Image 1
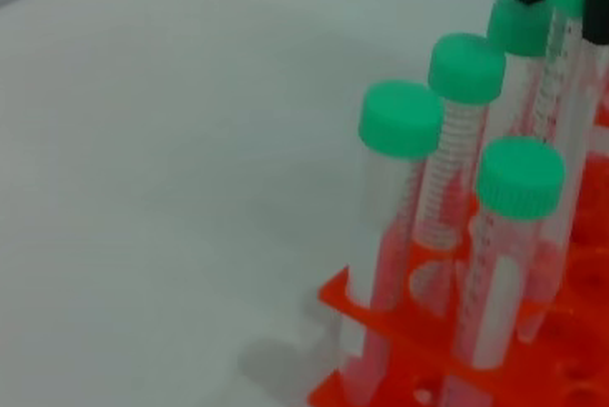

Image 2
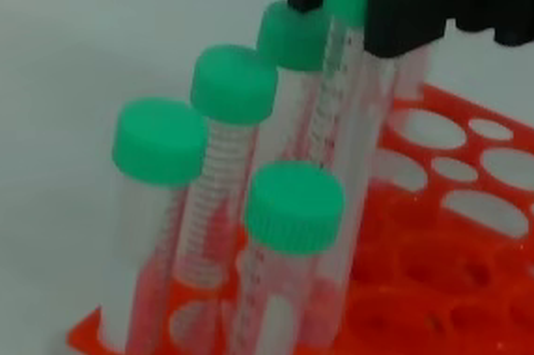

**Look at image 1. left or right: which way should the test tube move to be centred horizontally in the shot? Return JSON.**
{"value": "left"}

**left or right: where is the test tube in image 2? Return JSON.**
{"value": "left"}

